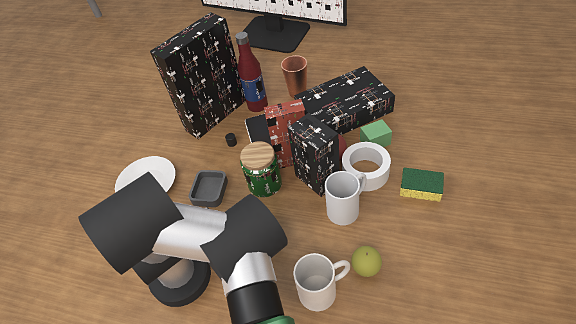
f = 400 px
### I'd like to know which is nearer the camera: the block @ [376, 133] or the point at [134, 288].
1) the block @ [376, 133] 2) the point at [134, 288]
2)

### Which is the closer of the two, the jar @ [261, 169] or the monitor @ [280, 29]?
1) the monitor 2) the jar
2)

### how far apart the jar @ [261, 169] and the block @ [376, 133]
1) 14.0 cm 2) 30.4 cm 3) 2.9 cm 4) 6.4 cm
2)

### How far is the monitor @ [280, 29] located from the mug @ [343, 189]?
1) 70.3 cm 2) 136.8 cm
1)

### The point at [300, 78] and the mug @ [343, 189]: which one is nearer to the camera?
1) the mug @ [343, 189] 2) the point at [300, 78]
1)

